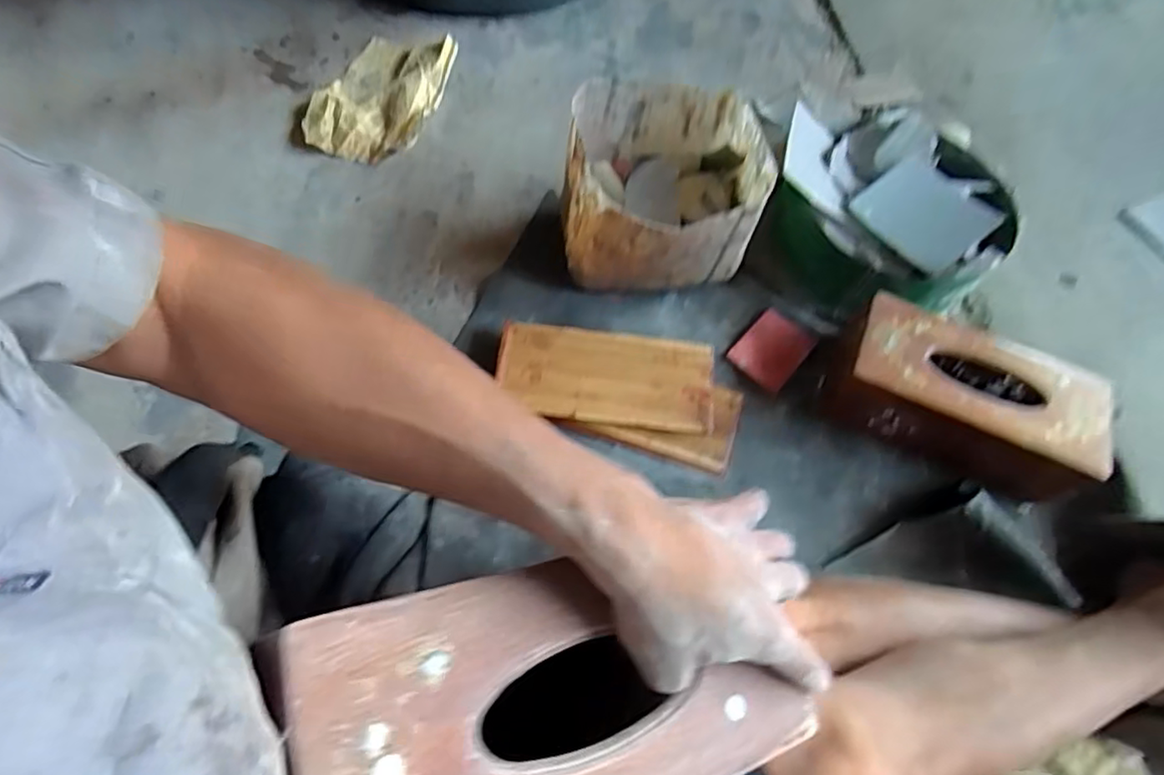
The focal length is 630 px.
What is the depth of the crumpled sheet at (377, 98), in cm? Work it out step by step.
Edges: (320, 153), (451, 35)
True size ≈ 27.0 cm
Apparent size = √((451 - 320)² + (153 - 35)²) = 176 px
Depth = focal length · true size / apparent size = 630 · 27.0 / 176 = 96.6 cm
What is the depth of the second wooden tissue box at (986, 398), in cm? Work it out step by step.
Edges: (833, 352), (1113, 460)
True size ≈ 33.8 cm
Apparent size = √((1113 - 833)² + (460 - 352)²) = 300 px
Depth = focal length · true size / apparent size = 630 · 33.8 / 300 = 71.0 cm
